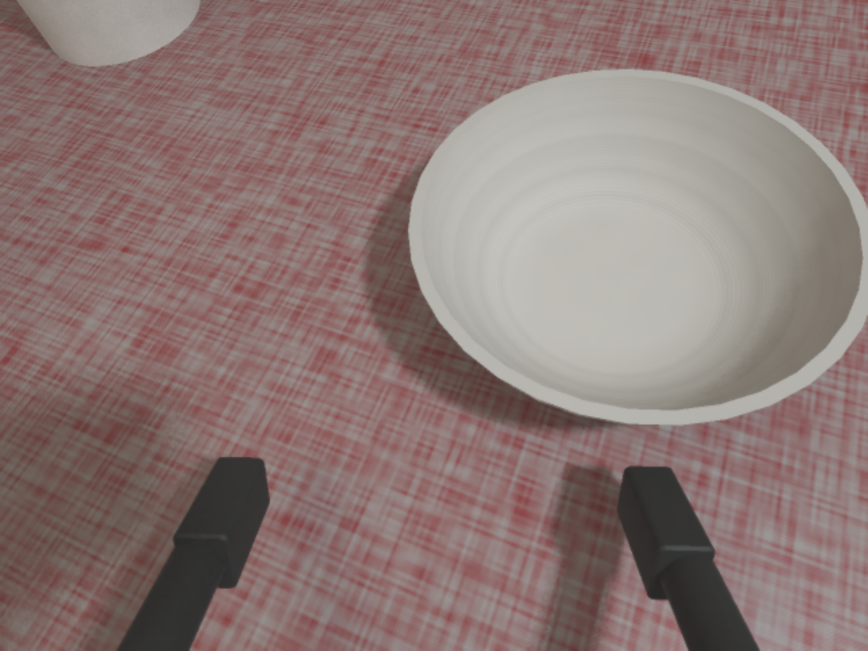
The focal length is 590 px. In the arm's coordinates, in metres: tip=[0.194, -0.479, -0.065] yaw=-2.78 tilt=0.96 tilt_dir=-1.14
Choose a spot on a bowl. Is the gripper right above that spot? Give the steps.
Bowl: pixel (642, 247)
Where the gripper would land if it went straight down: (449, 505)
Gap right in the image ~ 0.053 m
Gap up in the image ~ 0.069 m
Image right, in the arm's axes = (cos(yaw), sin(yaw)) = (cos(-2.78), sin(-2.78)) = (-0.935, -0.354)
Image up, in the arm's axes = (-sin(yaw), cos(yaw)) = (0.354, -0.935)
Move = gap right * image right + gap up * image up = 0.053 * (-0.935, -0.354) + 0.069 * (0.354, -0.935) = (-0.025, -0.083) m
Target = tip + move = (0.194, -0.479) + (-0.025, -0.083) = (0.169, -0.562) m
Distance to move = sqrt((-0.025)**2 + (-0.083)**2) = 0.087 m
Lined up (within 0.02 m)? 0.087 >= 0.02, so no
